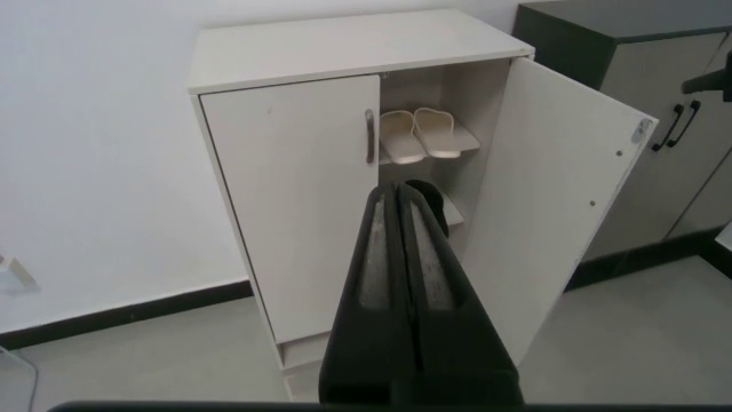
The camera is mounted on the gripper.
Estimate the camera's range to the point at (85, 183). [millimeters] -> ~909 millimeters
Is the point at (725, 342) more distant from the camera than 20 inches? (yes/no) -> yes
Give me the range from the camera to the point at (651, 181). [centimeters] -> ~104.3 centimeters
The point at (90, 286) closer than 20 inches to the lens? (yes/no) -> no
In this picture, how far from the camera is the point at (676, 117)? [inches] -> ~35.6 inches
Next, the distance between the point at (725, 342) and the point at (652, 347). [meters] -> ~0.248 meters
